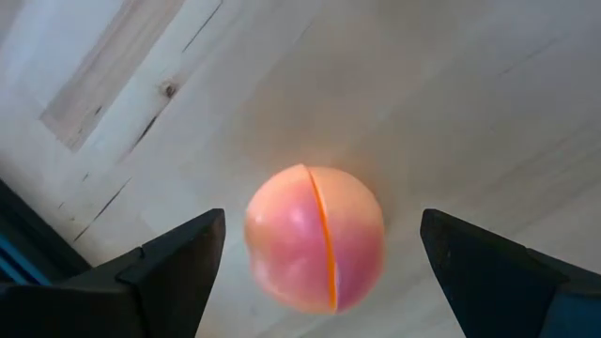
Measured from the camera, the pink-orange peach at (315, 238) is 0.10 metres away.
